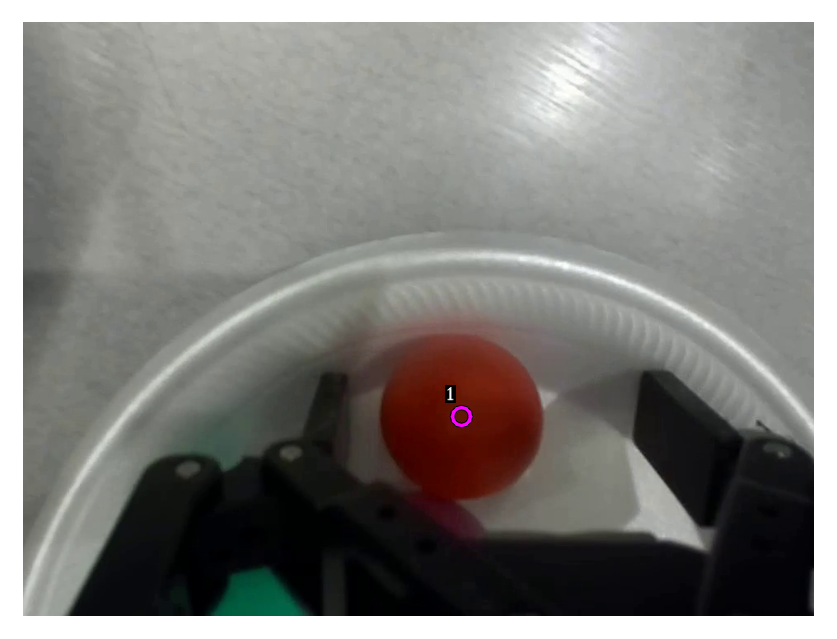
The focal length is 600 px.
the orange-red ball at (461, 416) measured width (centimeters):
4
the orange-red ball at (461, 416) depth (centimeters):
15
